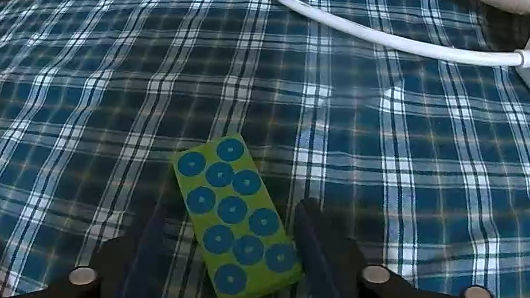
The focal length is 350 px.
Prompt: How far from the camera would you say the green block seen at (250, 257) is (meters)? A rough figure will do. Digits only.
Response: 0.11

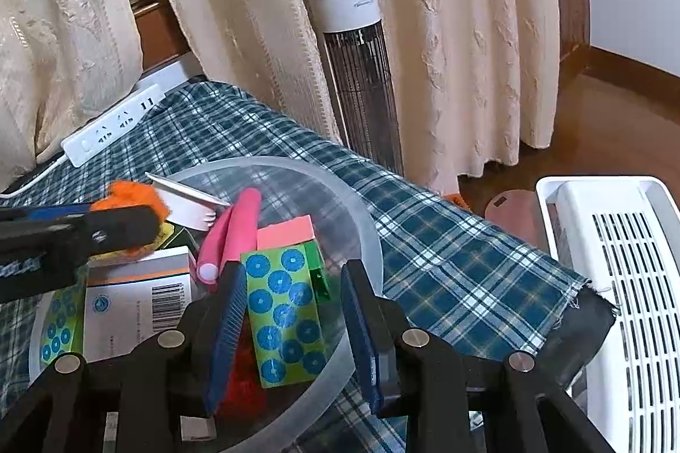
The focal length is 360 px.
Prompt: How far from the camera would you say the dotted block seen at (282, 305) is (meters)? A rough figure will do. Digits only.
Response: 0.14

